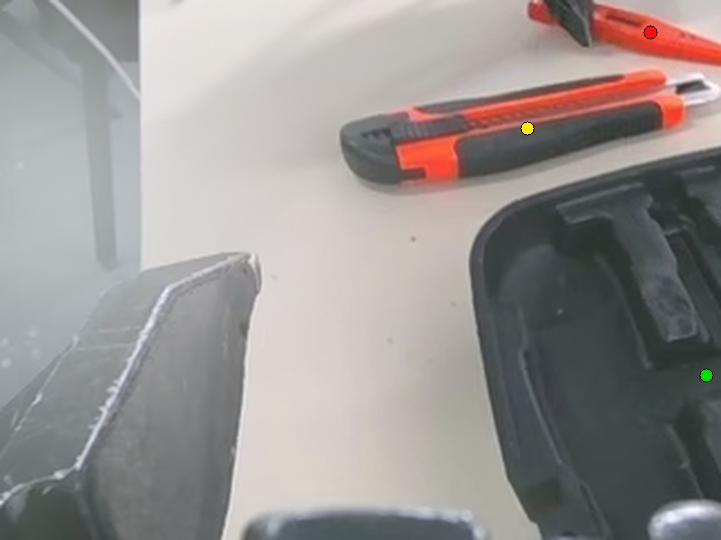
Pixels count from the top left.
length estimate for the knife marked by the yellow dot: 15.3 centimetres.
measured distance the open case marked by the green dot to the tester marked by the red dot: 18.4 centimetres.
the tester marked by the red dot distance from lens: 39.5 centimetres.
